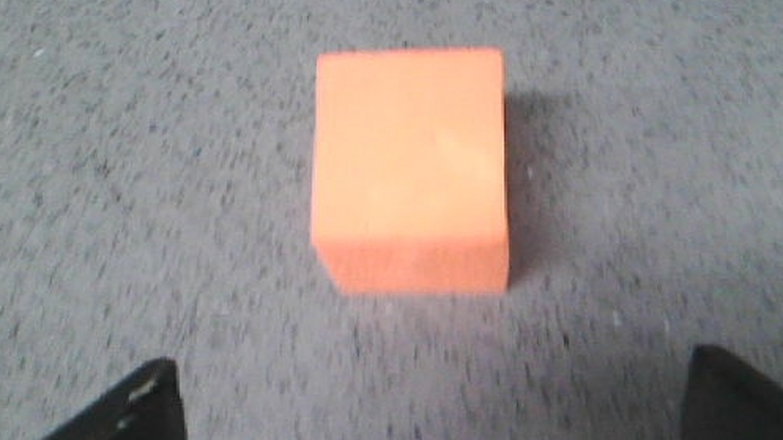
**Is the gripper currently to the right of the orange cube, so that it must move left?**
yes

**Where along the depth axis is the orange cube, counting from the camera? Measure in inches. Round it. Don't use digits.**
nine inches

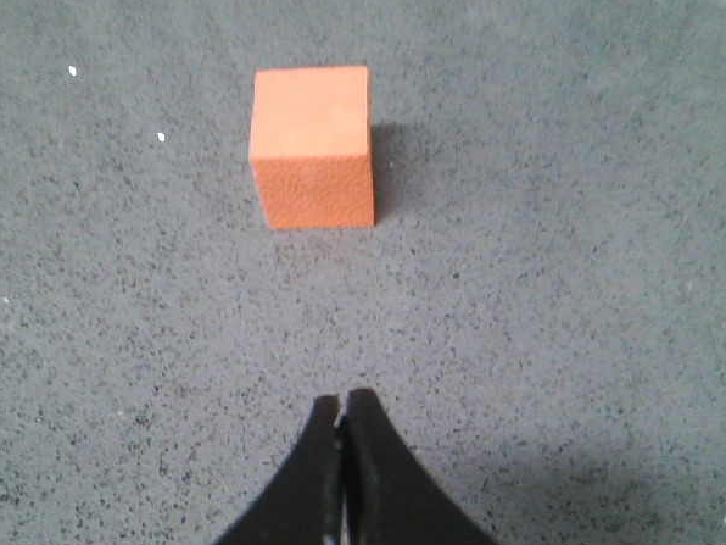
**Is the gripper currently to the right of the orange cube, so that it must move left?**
yes

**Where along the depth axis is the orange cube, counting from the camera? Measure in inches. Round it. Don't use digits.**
eleven inches

